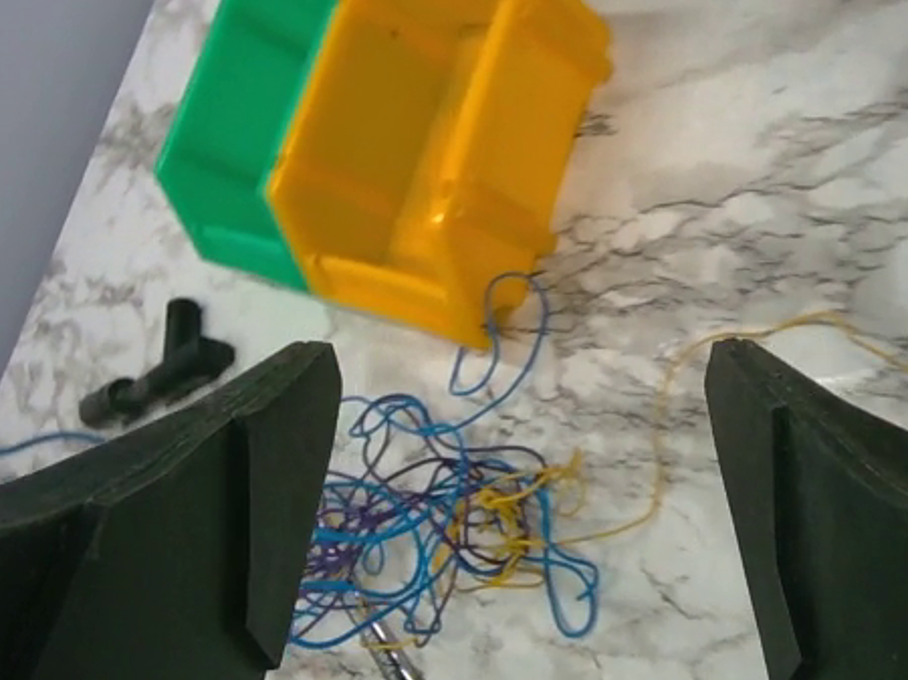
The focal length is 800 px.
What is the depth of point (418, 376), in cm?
39.9
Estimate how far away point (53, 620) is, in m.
0.064
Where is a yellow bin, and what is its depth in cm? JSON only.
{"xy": [416, 178], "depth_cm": 43.7}
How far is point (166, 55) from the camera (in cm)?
68.0
